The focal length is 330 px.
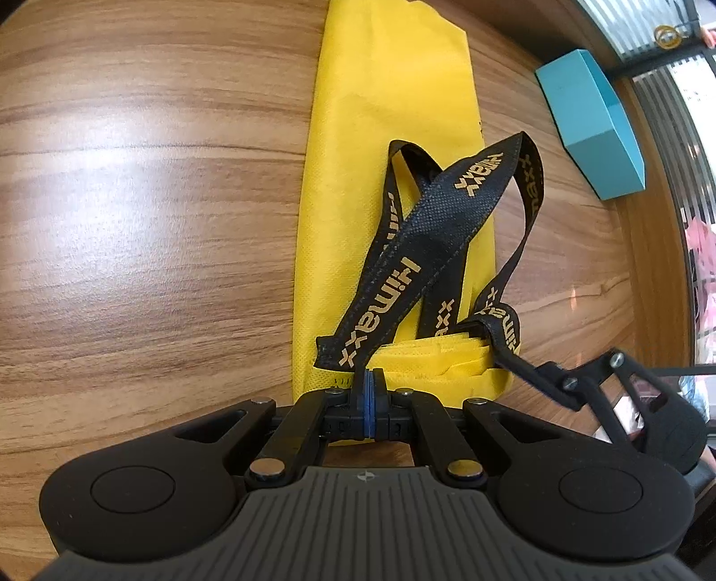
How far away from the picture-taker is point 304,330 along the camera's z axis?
0.529 ft

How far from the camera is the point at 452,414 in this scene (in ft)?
0.296

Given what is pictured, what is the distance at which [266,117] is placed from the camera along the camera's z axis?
167 mm

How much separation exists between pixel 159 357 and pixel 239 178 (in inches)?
3.86

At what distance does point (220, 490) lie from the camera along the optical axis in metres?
0.051

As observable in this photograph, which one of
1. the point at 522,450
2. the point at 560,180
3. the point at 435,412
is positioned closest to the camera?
the point at 522,450

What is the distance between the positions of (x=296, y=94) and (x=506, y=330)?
197mm

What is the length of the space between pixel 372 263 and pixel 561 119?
1.347ft

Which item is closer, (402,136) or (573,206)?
(402,136)

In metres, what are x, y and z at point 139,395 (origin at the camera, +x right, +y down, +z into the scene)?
(-0.104, 0.045, 0.121)

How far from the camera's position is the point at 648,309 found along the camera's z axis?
0.464 m

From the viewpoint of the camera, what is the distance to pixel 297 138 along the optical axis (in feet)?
0.576

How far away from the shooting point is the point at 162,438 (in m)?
0.063

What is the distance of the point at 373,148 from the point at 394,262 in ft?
0.281

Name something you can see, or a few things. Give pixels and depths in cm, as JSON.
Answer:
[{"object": "teal cardboard box", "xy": [590, 130], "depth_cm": 33.1}, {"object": "wood-grain table", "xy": [148, 214], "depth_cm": 13.1}, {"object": "folded yellow non-woven shopping bag", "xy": [389, 188], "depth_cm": 18.0}]

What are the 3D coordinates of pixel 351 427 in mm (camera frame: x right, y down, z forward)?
(-4, 39, 94)

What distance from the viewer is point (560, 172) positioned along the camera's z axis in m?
0.347

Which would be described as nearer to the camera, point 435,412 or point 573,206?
point 435,412
